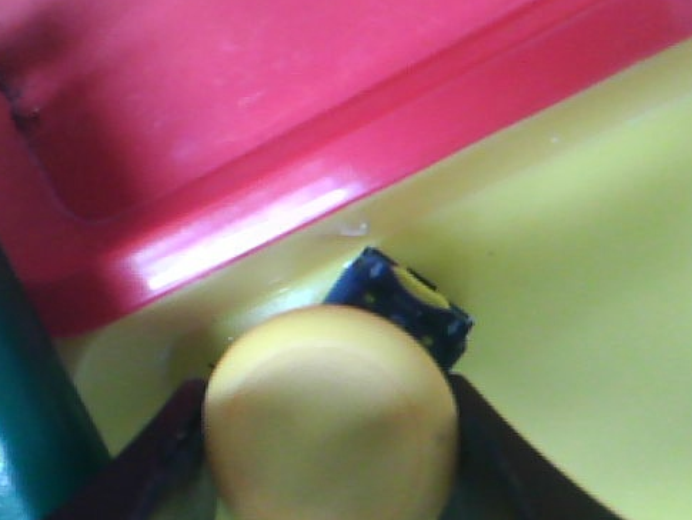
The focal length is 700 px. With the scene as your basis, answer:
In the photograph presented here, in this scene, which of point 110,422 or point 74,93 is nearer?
point 110,422

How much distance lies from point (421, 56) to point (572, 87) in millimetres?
45

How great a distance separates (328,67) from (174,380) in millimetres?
90

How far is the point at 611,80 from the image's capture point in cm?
14.2

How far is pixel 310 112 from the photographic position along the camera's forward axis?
0.177m

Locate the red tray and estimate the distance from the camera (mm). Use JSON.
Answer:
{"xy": [298, 59], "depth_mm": 177}

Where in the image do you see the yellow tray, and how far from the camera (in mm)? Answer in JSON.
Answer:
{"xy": [611, 285], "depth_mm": 173}

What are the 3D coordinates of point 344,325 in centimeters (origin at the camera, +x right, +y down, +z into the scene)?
(0.0, 0.9, 10.2)

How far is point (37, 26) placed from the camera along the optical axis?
7.22 inches

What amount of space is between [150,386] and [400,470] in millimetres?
97

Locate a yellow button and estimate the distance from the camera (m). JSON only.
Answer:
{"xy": [331, 432], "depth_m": 0.101}

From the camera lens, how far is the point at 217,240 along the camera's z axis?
15.1 cm

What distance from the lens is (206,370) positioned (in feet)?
0.604

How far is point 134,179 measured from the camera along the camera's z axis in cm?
18.3

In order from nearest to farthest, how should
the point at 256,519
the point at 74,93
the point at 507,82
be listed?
the point at 256,519
the point at 507,82
the point at 74,93

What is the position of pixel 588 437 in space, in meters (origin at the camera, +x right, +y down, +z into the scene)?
(0.059, 0.043, 0.177)

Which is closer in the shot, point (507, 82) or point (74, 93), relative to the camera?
point (507, 82)

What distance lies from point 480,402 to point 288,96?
10.3cm

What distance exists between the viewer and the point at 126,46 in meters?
0.182

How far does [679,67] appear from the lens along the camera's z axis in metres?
0.156
